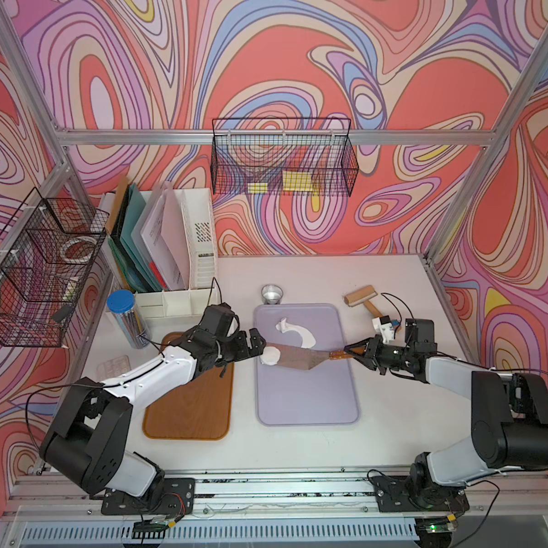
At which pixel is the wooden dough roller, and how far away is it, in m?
(361, 296), 1.097 m
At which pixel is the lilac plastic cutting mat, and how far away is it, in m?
(321, 395), 0.894 m
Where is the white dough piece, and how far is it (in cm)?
(308, 341), 100.0 cm
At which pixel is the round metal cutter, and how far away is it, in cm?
(271, 293), 111.4 cm
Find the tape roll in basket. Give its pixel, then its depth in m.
(64, 249), 0.879 m
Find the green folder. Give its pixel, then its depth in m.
(143, 280), 0.974 m
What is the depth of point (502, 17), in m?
0.732
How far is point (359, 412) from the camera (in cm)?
86.6
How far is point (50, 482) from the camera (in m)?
0.785
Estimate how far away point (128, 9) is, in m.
0.724
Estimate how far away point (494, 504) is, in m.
0.696
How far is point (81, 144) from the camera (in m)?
0.942
